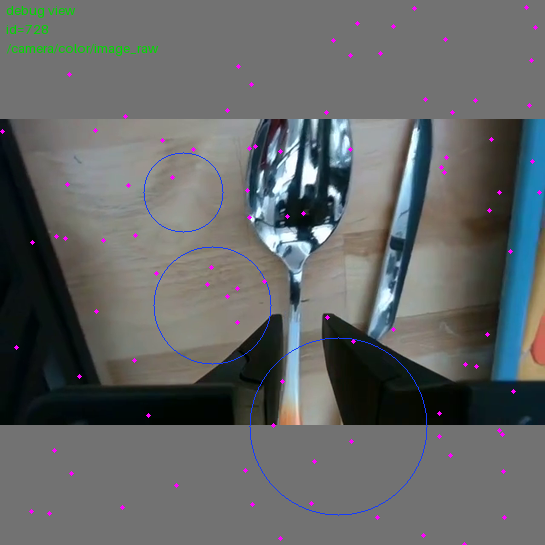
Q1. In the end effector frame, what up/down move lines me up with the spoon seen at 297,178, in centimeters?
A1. 5.4 centimeters up

